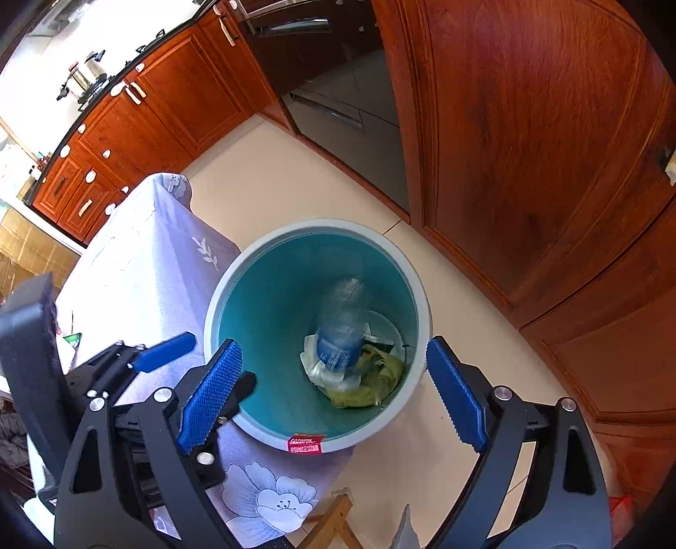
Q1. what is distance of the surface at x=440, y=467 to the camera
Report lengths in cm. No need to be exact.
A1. 45 cm

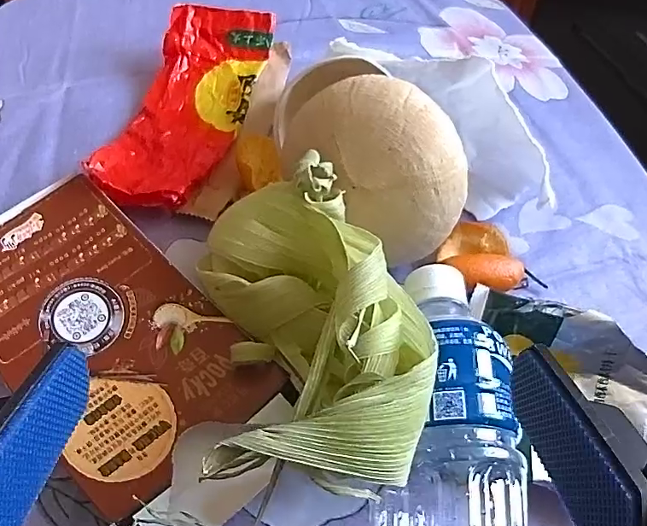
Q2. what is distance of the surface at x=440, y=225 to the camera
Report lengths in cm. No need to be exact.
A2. 26 cm

